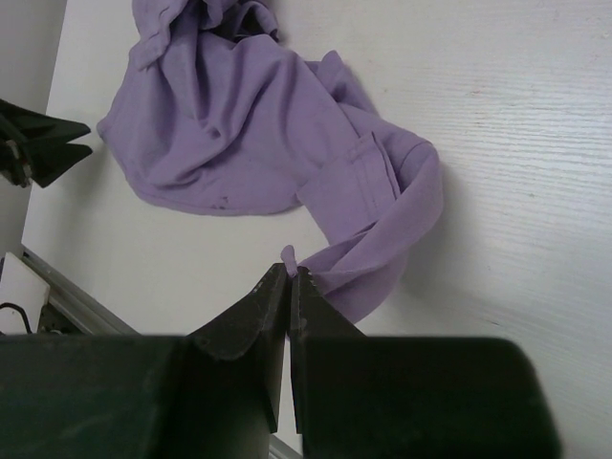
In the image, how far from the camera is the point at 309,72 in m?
0.305

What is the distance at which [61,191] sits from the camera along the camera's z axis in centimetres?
59.3

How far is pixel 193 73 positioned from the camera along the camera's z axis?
1.110 feet

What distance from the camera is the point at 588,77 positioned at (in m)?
0.210

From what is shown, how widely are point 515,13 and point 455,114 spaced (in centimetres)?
6.9

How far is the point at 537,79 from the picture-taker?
224 mm

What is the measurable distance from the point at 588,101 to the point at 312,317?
21.8 centimetres

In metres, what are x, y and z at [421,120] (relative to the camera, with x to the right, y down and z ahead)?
(0.081, -0.081, 0.264)

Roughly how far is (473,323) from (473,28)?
0.639ft

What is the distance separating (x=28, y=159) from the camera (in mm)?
440

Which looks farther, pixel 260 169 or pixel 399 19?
pixel 260 169

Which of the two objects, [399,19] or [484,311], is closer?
[484,311]

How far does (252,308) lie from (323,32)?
0.295m

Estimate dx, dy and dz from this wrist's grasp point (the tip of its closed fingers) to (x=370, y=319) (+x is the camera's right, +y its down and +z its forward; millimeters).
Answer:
(53, 45, 124)

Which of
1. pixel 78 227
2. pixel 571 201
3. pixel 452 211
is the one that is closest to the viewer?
pixel 571 201

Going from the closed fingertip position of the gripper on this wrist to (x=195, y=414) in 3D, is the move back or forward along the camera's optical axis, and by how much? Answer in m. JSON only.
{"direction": "back", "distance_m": 0.106}

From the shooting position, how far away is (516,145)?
22.8 cm

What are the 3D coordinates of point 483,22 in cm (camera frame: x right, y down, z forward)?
(11.7, -14.0, 24.4)

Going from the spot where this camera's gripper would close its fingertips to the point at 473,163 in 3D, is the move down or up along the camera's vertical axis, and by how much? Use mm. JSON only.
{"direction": "up", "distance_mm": 63}

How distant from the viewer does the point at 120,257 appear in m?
0.475

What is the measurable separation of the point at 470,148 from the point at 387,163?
5.5cm

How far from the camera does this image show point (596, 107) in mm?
207

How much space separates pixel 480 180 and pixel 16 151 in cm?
49.3

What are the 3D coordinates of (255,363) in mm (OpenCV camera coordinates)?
(-9, 23, 68)

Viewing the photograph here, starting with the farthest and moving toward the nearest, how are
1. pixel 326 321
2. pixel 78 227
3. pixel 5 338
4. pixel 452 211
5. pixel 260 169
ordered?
pixel 78 227
pixel 260 169
pixel 452 211
pixel 326 321
pixel 5 338

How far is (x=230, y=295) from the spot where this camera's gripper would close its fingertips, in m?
0.221

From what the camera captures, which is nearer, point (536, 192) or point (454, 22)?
point (536, 192)
